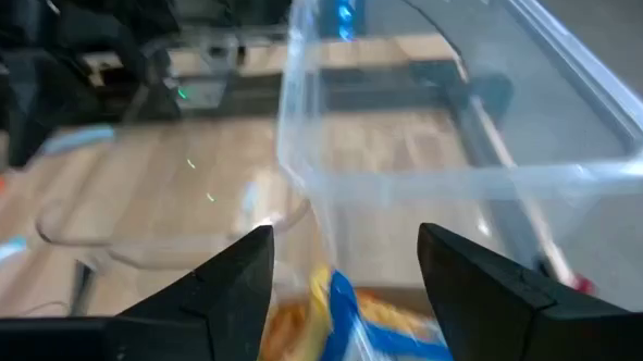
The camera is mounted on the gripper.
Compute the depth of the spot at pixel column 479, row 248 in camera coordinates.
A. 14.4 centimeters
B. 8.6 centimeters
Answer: B
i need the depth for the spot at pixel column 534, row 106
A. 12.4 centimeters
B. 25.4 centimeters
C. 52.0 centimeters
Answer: B
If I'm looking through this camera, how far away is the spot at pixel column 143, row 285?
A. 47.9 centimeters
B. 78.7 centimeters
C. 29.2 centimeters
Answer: C
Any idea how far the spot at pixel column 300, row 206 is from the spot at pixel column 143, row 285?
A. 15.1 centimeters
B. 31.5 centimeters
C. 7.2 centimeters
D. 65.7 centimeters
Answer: A
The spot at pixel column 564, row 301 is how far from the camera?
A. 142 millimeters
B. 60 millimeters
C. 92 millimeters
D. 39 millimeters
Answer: B
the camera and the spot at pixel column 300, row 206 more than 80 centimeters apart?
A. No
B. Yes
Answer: A
